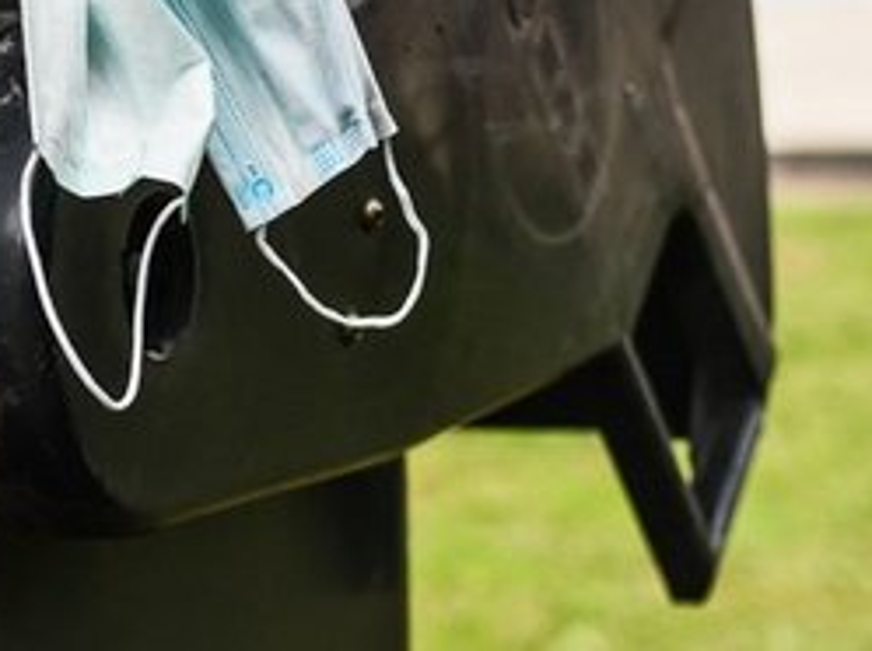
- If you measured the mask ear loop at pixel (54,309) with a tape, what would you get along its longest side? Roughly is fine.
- 0.1 m
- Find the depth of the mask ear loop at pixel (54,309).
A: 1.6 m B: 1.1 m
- A
